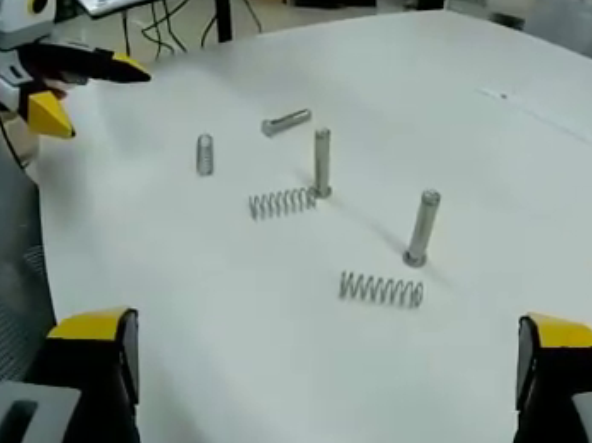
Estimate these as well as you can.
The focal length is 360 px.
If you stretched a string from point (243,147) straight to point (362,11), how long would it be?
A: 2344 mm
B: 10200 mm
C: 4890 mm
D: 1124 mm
C: 4890 mm

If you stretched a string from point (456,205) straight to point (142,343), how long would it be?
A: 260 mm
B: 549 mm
A: 260 mm

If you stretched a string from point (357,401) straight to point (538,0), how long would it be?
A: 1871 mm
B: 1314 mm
B: 1314 mm

